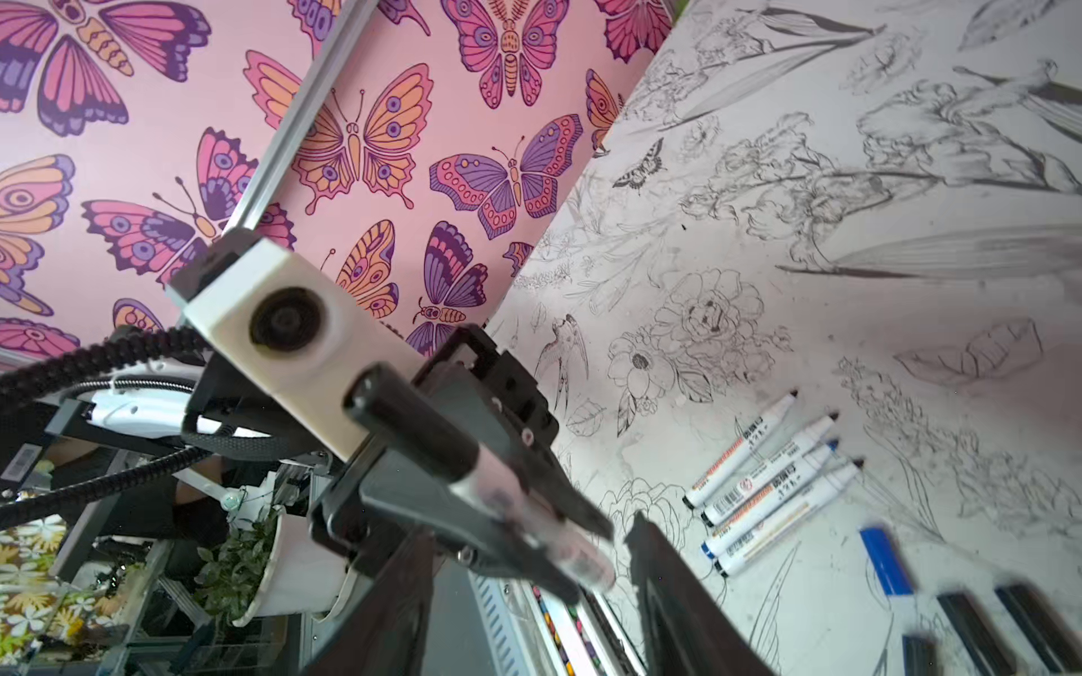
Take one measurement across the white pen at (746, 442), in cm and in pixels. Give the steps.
Physical size ~ 12.5 cm
Edges: (687, 506), (796, 390)
Size in pixels = sqrt((796 - 687)**2 + (506 - 390)**2) = 159 px
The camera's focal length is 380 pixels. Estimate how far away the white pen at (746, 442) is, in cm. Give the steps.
Distance = focal length * physical size / size in pixels = 380 * 12.5 / 159 = 29.9 cm
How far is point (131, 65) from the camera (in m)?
0.451
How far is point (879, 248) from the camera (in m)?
0.304
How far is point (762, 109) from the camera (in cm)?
43.8
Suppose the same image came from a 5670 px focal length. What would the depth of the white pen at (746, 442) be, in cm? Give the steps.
Distance = focal length * physical size / size in pixels = 5670 * 12.5 / 159 = 445.8 cm
